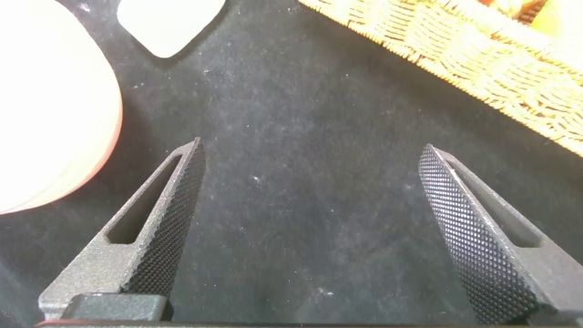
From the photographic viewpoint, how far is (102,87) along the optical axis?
0.629ft

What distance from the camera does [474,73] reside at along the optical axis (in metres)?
0.202

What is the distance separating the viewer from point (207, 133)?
23.5cm

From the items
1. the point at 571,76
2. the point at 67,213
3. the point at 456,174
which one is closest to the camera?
the point at 456,174

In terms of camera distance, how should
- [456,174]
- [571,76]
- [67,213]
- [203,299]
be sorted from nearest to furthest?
[456,174] → [571,76] → [203,299] → [67,213]

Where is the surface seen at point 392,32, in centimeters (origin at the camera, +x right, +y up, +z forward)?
(7.7, 10.1, 22.0)

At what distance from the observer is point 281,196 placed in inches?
8.63

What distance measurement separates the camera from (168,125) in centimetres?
24.0

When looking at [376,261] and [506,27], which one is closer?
[506,27]

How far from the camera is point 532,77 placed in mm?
175

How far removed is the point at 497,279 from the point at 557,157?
0.192m

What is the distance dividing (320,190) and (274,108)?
74 mm

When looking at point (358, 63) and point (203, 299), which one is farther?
point (358, 63)

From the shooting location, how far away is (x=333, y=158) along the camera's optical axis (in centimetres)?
22.1

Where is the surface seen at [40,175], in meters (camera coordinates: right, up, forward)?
(-0.145, -0.005, 0.170)

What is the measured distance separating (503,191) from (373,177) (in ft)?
0.294

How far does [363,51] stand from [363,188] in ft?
0.363

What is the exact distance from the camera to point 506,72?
0.184m

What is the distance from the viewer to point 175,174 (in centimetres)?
10.3

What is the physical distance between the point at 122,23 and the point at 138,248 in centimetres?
26.0

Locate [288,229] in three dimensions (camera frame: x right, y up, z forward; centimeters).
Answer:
(-0.1, -4.5, 21.4)

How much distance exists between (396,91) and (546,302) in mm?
188

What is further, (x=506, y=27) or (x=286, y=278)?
(x=286, y=278)
